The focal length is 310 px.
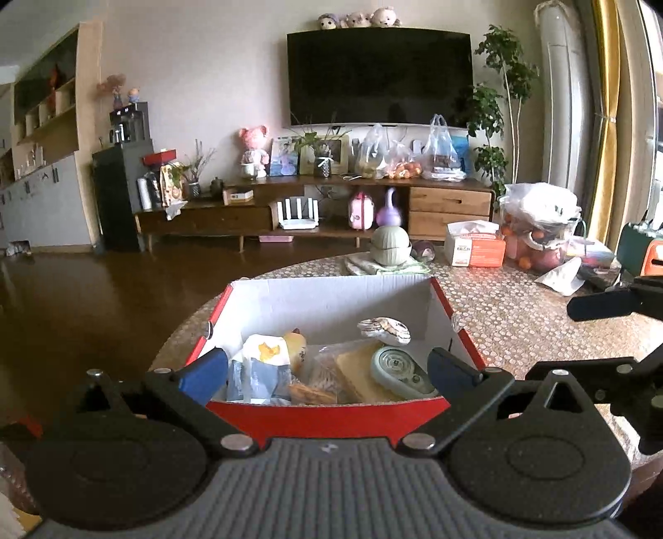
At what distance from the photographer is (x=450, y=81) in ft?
5.18

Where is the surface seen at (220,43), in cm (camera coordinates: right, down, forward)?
(-80.6, -173.7, 172.7)

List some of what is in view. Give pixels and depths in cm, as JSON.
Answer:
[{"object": "red cardboard box", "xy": [327, 418], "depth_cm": 22.5}, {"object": "pale green tape dispenser", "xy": [397, 368], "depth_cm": 31.1}, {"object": "green lidded bowl", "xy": [390, 246], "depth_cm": 64.6}, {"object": "orange tissue box", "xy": [476, 248], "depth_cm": 65.5}, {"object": "table", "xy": [518, 315], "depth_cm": 49.5}, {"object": "yellow plush toy", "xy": [296, 346], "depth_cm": 38.9}]

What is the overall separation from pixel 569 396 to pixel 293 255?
2.02 meters

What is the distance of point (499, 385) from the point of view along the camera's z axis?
8.1cm

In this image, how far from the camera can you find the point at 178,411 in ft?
0.22

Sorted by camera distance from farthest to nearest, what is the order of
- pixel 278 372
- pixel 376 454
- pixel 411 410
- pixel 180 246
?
pixel 180 246
pixel 278 372
pixel 411 410
pixel 376 454

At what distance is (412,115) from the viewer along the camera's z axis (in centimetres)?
173.8

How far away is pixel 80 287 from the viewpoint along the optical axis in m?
1.80

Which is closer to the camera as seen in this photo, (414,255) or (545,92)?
(414,255)

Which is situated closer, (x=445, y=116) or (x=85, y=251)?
(x=445, y=116)

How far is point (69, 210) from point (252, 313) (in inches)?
120.86

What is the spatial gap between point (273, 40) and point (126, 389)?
235.0 cm

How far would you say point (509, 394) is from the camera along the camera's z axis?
0.08 m

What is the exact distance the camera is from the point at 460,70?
1.52m

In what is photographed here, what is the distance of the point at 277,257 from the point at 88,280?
1.54 m

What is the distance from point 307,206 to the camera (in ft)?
6.71

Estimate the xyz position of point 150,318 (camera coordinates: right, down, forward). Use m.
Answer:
(-0.963, 0.224, 1.480)
